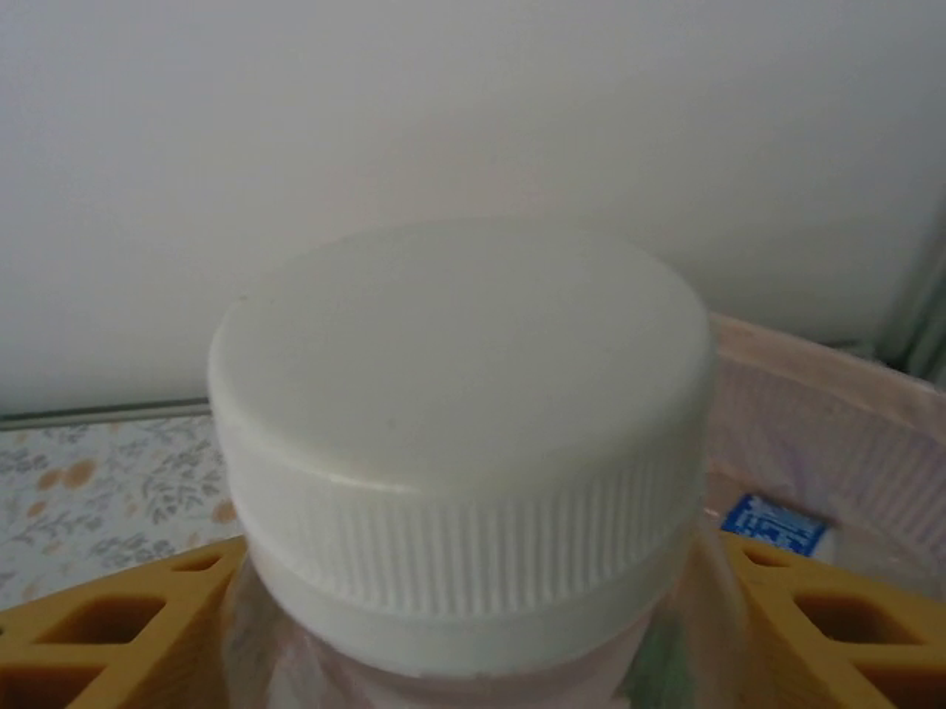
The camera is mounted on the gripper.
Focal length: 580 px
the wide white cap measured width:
5.1 centimetres
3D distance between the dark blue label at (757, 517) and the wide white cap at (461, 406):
29.4 centimetres
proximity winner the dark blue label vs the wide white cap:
The wide white cap
